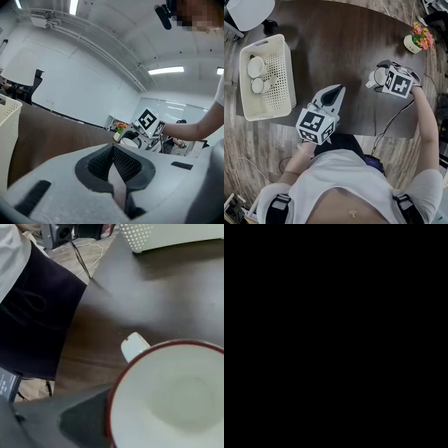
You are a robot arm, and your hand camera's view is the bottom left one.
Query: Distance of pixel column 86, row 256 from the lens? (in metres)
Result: Seen from the camera, pixel column 86, row 256 lies at a depth of 1.958 metres.
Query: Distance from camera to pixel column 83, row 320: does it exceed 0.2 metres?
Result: yes
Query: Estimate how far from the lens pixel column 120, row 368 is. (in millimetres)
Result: Relative to the camera, pixel column 120, row 368 sits at a depth of 266 millimetres.
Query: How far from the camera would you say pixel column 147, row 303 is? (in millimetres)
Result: The estimated depth of pixel column 147, row 303 from the camera is 282 millimetres.
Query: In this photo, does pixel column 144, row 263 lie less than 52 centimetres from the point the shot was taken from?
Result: yes
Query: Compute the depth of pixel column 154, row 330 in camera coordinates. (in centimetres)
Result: The z-distance from the camera to pixel column 154, row 330 is 25.3 centimetres.
